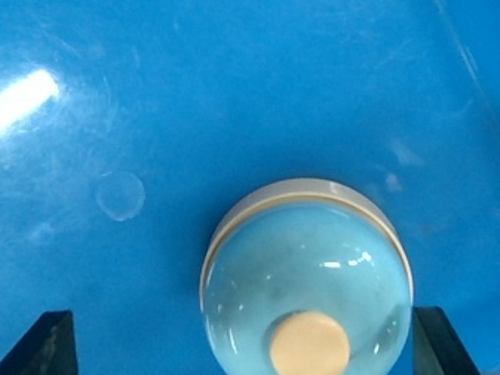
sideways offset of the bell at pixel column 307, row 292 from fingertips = 1.8 centimetres to the right
